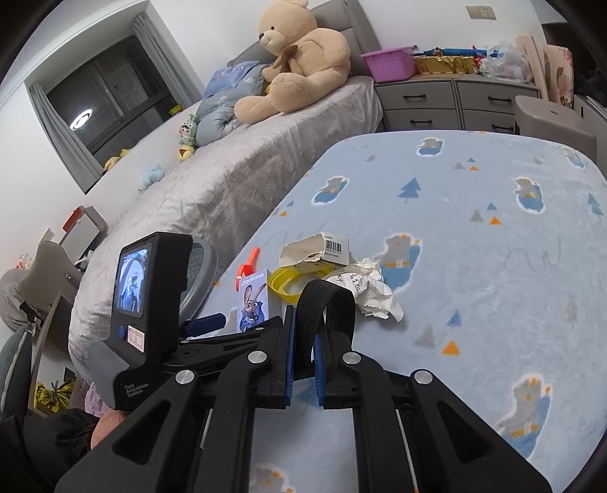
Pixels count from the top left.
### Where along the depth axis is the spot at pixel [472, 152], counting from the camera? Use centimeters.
31.7 cm from the camera.

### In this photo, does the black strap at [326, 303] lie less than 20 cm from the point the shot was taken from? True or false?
True.

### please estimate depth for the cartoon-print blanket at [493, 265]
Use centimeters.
The camera is 18.8 cm from the cartoon-print blanket at [493, 265].

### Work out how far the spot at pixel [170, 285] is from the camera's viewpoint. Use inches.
4.8 in from the camera.

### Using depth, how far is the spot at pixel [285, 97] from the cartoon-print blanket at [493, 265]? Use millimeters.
Best guess: 937 mm.

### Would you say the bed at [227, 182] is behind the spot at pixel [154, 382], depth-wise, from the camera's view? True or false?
True.

